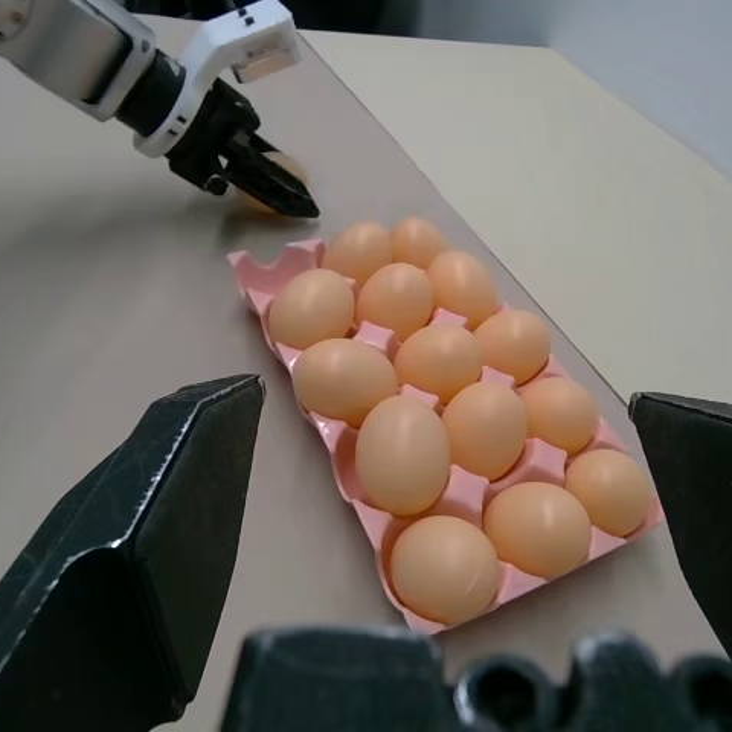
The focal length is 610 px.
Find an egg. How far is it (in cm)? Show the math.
Position in the image: (444, 571)
Opposite edges: (391, 552), (498, 587)
Size in the image = sqrt((498 - 391)^2 + (587 - 552)^2) = 113 px
Physical size: about 4.2 cm
Distance = focal length * physical size / size in the image = 610 * 4.2 / 113 = 22.7 cm
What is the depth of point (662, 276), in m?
0.481
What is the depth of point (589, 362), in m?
0.383
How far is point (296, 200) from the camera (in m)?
0.411
